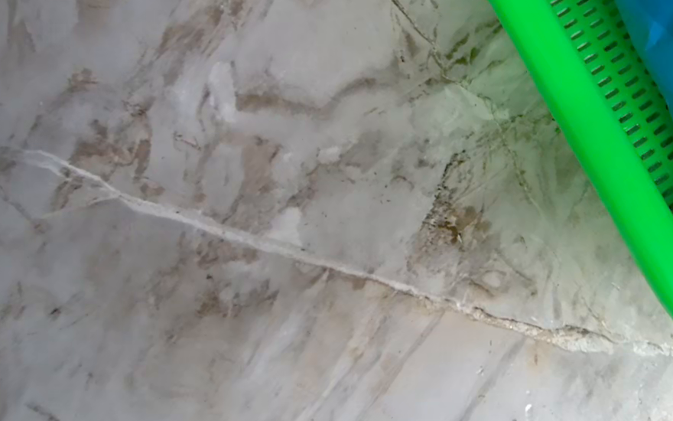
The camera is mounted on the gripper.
<question>I want the one farther from the camera, the spot at pixel 425,396 or the spot at pixel 153,213.</question>
<answer>spot at pixel 153,213</answer>
<question>How far do you reckon the spot at pixel 330,416 is from the spot at pixel 425,396 (m)?</question>
<answer>0.043</answer>
<question>Camera distance of the spot at pixel 341,378 (m)?</question>
<answer>0.251</answer>
<question>Work out how far the spot at pixel 548,370 is from the spot at pixel 98,308. (in m)</question>
<answer>0.210</answer>
<question>Answer this for the image: the spot at pixel 98,308 closer to the camera than the spot at pixel 429,406? Answer yes or no.</question>
<answer>No.</answer>
<question>is the camera less than 0.17 meters away from the spot at pixel 548,370
Answer yes or no.</question>
<answer>No.</answer>
<question>How far is the spot at pixel 330,416 from me, looking through this camera (m)?</question>
<answer>0.252</answer>
<question>How far is it from the spot at pixel 341,378 over to the spot at pixel 429,406 (m)?</question>
<answer>0.042</answer>
